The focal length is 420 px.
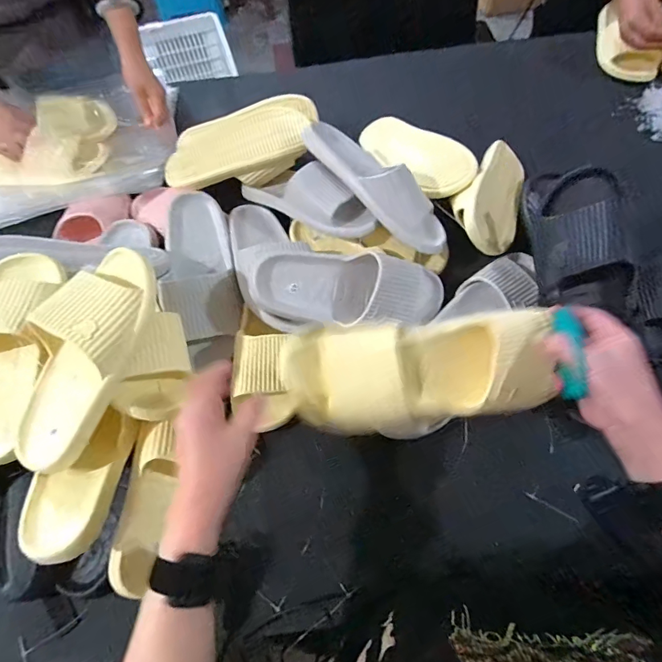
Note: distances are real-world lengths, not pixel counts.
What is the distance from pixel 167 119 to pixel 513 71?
809mm

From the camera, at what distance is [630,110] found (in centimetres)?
82.0

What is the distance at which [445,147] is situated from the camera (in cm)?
68.7

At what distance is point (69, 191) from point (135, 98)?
0.727 ft

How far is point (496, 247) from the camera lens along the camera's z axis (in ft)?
2.005

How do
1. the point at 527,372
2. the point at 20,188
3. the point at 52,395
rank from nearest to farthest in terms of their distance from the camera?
the point at 527,372, the point at 52,395, the point at 20,188

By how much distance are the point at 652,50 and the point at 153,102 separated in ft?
3.304

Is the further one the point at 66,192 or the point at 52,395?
the point at 66,192

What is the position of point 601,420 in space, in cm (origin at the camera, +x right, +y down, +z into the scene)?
(23.9, 7.9, 37.0)

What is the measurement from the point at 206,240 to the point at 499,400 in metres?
0.477

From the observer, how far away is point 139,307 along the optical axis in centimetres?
45.2

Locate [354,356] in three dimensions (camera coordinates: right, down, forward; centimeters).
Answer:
(2.4, 2.6, 43.1)

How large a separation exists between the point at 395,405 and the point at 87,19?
895mm

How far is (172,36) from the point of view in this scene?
5.853 feet

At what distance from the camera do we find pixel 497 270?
60.4cm

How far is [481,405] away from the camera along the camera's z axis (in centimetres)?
41.8

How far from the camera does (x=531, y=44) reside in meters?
0.951

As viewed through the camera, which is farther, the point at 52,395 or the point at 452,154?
the point at 452,154

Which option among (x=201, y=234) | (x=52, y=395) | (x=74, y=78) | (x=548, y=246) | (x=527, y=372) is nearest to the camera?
(x=527, y=372)

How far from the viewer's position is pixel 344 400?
16.95 inches

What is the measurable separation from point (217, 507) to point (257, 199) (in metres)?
0.513

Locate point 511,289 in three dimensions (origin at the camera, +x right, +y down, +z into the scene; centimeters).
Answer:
(25.3, -5.9, 58.7)

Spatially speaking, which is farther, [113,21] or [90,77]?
[90,77]
